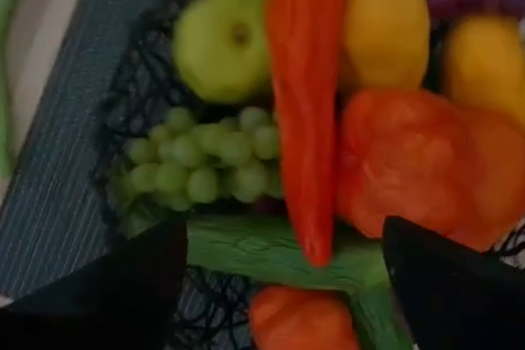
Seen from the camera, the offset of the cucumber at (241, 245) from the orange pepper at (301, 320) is 1.3 inches to the left, 1.5 inches up and 0.6 inches forward.
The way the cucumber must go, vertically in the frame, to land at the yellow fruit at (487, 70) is up.
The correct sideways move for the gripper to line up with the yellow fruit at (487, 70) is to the right.
